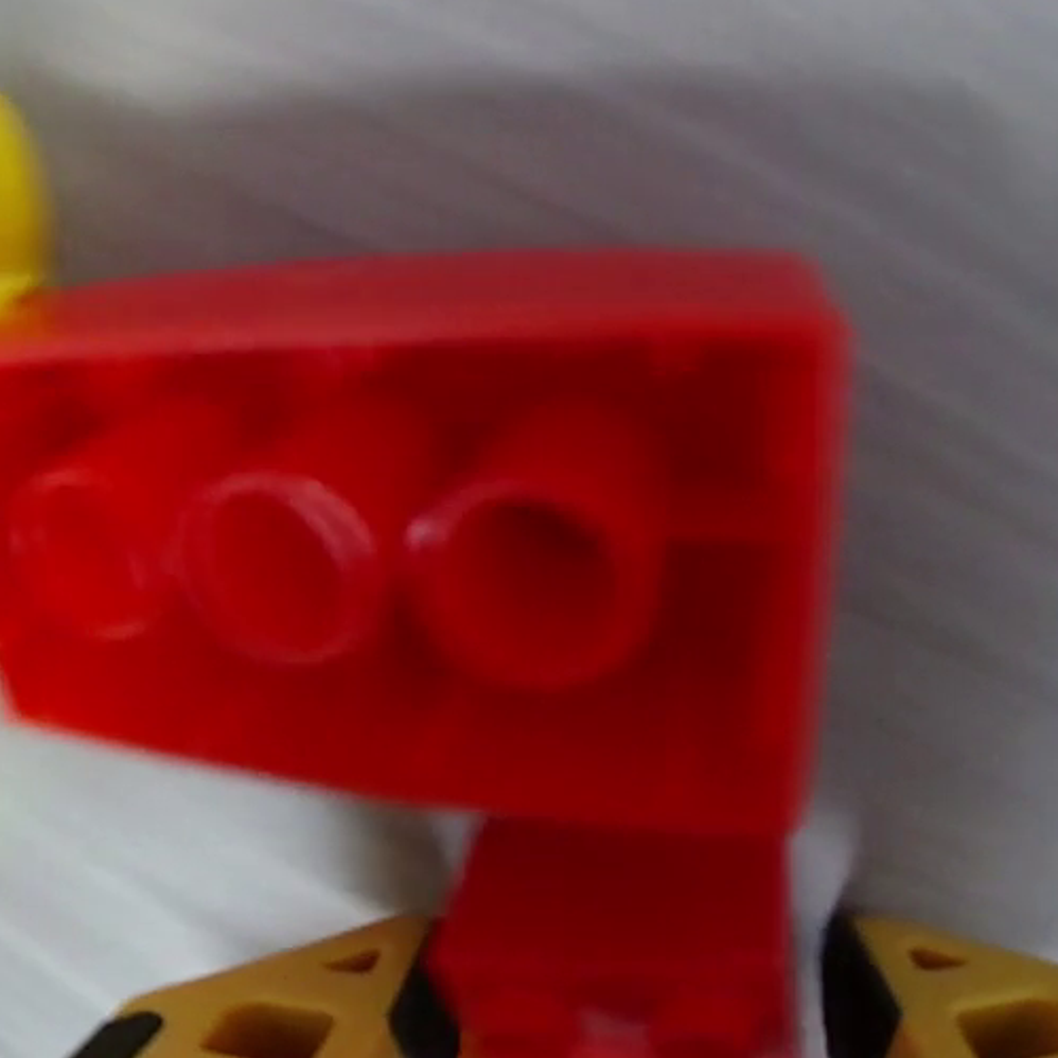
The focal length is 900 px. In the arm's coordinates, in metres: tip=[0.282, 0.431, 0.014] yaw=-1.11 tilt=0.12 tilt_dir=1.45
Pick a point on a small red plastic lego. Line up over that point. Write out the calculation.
Small red plastic lego: at (609, 965)
Going straight down, the gripper lands at: (679, 961)
Offset right in the image ≈ -0.005 m
Offset up in the image ≈ 0.020 m
Image right, in the arm's axes = (cos(yaw), sin(yaw)) = (cos(-1.11), sin(-1.11)) = (0.445, -0.896)
Image up, in the arm's axes = (-sin(yaw), cos(yaw)) = (0.896, 0.445)
Move = offset right · image right + offset up · image up = -0.005 · (0.445, -0.896) + 0.020 · (0.896, 0.445) = (0.016, 0.013) m
Target = tip + move = (0.282, 0.431) + (0.016, 0.013) = (0.298, 0.444) m
Distance to move = √(0.016² + 0.013²) = 0.021 m
Lined up before moving (within 0.02 m)? 0.021 ≥ 0.02, so no
